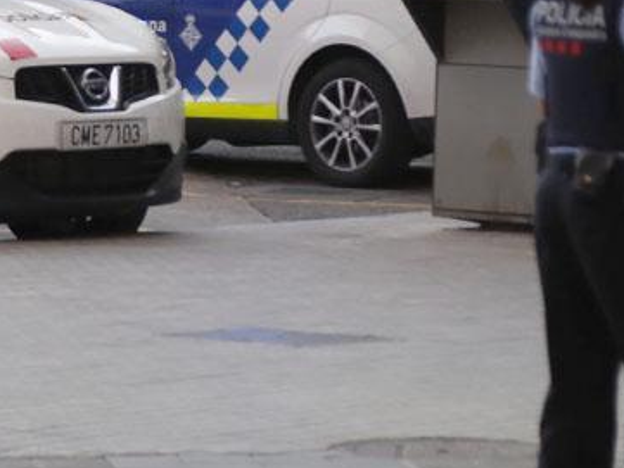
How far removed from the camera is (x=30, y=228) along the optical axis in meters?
15.3

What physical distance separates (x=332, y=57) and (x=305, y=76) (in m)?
0.19

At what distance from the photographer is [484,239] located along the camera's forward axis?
1525 cm

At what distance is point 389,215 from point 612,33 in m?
9.31

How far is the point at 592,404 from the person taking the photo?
25.3ft

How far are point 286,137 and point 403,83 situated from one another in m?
0.90

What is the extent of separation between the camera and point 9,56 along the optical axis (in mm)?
14113

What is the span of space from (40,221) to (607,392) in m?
7.71

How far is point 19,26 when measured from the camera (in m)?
14.4

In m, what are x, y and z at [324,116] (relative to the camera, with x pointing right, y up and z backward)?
(0.06, 0.62, -18.50)

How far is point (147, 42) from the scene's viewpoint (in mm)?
14831

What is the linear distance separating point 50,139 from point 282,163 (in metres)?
6.19

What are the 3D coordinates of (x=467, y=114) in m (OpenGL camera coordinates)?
(0.68, 0.52, -15.51)

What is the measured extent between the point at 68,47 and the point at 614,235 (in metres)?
7.15

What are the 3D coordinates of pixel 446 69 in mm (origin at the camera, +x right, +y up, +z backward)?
(595, 727, -15603)

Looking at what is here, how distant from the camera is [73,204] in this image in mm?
14463

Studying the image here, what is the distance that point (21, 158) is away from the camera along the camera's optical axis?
14.1m

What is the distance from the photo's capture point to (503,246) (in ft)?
49.2
